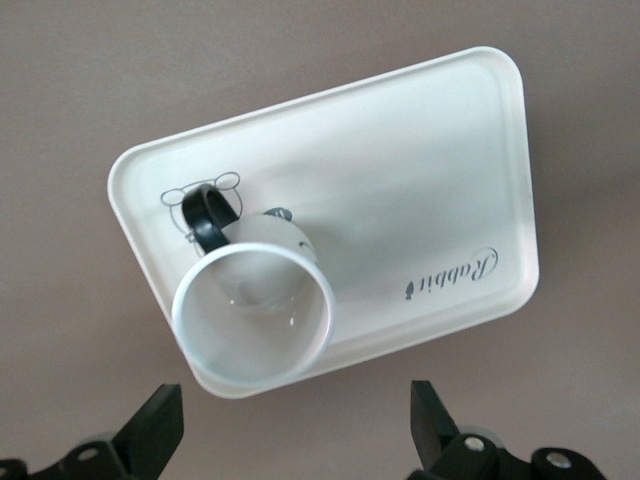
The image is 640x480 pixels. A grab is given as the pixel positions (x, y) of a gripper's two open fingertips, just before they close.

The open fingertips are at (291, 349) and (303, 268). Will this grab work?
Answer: No

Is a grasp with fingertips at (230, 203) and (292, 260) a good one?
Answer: No

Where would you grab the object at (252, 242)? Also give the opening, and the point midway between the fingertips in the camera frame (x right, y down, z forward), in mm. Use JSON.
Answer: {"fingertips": [[257, 285], [346, 298]], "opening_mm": 61, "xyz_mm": [-14, 32, 259]}

